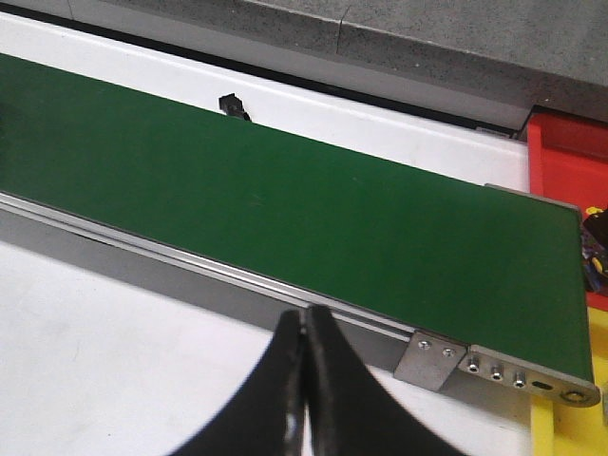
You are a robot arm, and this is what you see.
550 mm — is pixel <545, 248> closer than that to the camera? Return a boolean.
true
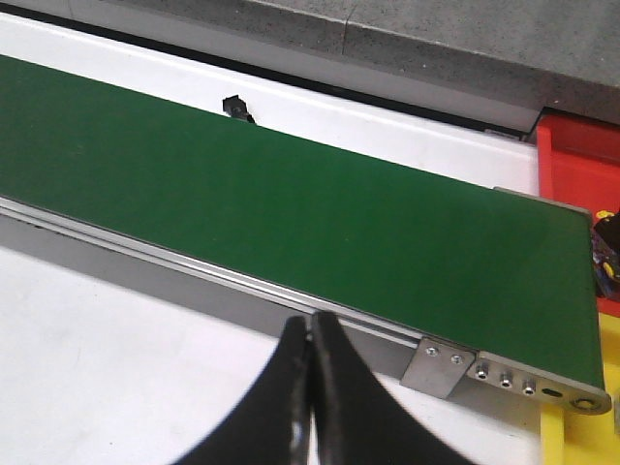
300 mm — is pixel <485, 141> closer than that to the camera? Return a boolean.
false
